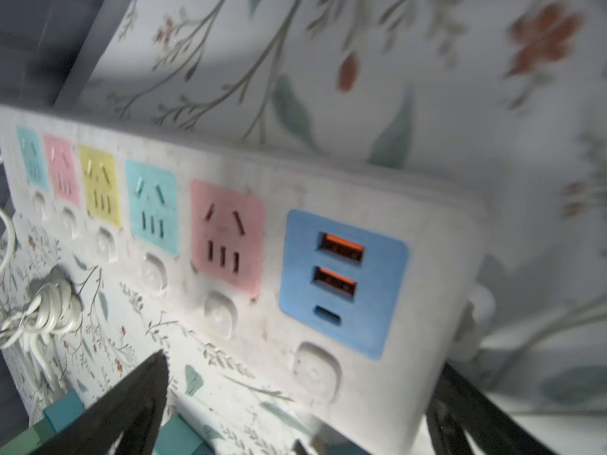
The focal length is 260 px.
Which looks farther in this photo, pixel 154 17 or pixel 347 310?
pixel 154 17

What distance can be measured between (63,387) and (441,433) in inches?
19.95

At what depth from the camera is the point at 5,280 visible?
0.395 m

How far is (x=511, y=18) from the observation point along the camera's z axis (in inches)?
2.41

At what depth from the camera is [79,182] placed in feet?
0.422

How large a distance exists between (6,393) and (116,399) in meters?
0.870

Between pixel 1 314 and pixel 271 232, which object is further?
pixel 1 314

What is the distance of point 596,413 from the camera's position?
77 mm

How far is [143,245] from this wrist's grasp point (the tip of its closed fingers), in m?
0.081

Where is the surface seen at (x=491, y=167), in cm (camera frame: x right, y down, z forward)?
(5.1, -1.5, 7.1)

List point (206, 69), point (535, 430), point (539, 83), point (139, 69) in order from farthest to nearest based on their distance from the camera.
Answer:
point (139, 69)
point (206, 69)
point (535, 430)
point (539, 83)

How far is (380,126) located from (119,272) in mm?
139

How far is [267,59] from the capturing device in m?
0.095

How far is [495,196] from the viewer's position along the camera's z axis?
73 millimetres

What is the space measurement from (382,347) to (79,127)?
0.154 metres

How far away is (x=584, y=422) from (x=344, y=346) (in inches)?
2.91

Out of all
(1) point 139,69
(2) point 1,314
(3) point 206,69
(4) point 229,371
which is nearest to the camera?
(3) point 206,69

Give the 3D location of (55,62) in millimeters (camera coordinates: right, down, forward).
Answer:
(-196, -123, 191)

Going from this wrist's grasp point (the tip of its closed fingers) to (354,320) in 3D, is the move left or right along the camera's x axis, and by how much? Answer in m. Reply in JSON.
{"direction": "right", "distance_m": 0.018}

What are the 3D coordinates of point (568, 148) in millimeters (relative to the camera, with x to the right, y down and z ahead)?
(63, -18, 63)

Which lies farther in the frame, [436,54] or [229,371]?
[229,371]

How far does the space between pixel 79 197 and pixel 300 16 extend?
0.138 metres

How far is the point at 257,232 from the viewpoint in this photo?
7.9 cm

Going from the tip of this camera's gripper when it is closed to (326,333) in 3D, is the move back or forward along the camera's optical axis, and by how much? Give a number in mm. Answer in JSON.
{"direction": "back", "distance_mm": 20}

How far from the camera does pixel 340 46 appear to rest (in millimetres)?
82

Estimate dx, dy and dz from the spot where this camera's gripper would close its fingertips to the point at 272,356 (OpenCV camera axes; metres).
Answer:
(-0.006, -0.007, -0.007)

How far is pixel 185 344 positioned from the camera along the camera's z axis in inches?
6.93
